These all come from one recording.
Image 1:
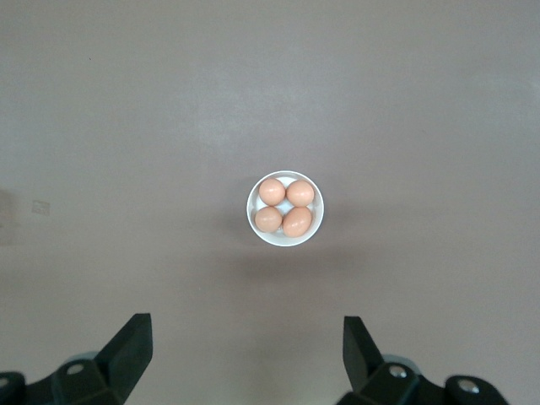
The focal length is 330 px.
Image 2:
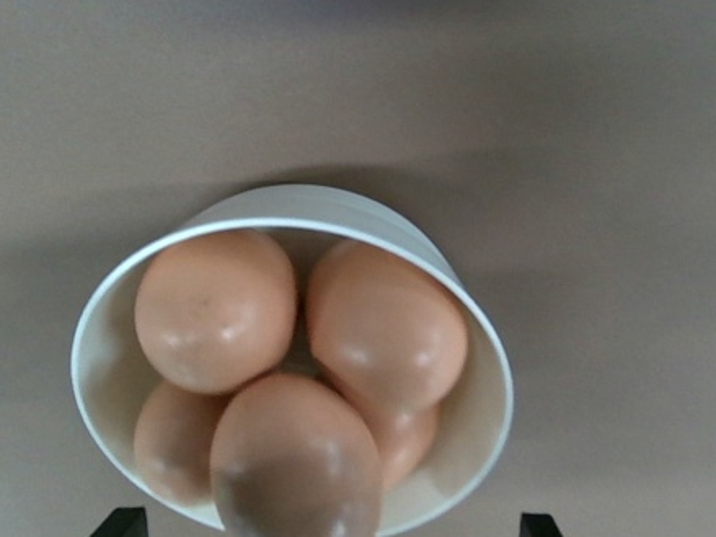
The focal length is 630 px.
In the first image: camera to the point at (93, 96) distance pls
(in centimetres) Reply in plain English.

The point at (93, 96) is at a depth of 52.7 centimetres.

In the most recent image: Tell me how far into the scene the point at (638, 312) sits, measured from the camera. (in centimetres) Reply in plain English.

The point at (638, 312) lies at roughly 20.8 centimetres from the camera.

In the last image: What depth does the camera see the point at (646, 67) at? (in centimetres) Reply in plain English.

Seen from the camera, the point at (646, 67) lies at a depth of 16.7 centimetres.

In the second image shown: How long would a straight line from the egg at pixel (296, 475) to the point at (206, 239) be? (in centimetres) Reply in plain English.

The straight-line distance between the egg at pixel (296, 475) and the point at (206, 239) is 6.2 centimetres.

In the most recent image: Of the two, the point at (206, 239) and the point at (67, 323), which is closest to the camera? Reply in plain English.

Between the point at (206, 239) and the point at (67, 323), the one more in the foreground is the point at (206, 239).

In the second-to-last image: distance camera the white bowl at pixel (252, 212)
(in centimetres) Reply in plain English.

The white bowl at pixel (252, 212) appears at a camera distance of 52.5 centimetres.

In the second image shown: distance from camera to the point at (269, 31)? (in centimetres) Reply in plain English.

In camera coordinates, the point at (269, 31) has a depth of 16.7 centimetres.

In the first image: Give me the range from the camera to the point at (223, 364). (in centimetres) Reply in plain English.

In camera coordinates, the point at (223, 364) has a depth of 60.1 centimetres.

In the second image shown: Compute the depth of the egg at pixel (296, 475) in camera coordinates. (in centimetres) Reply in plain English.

The distance between the lens and the egg at pixel (296, 475) is 14.7 centimetres.

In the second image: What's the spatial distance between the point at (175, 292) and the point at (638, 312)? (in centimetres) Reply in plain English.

The direct distance between the point at (175, 292) and the point at (638, 312) works out to 14.9 centimetres.

